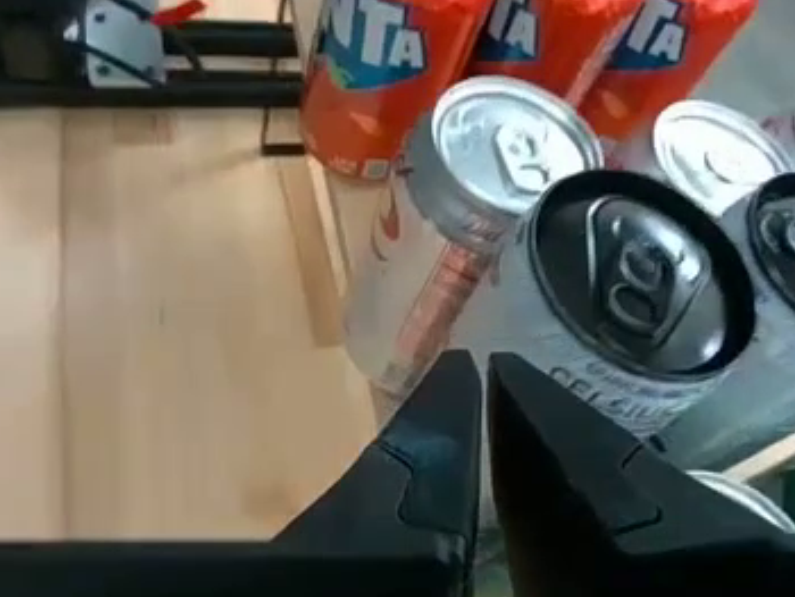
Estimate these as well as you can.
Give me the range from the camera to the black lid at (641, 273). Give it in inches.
The black lid at (641, 273) sits about 6.2 in away.

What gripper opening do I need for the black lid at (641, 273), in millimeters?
About 52 mm, judging by the image.

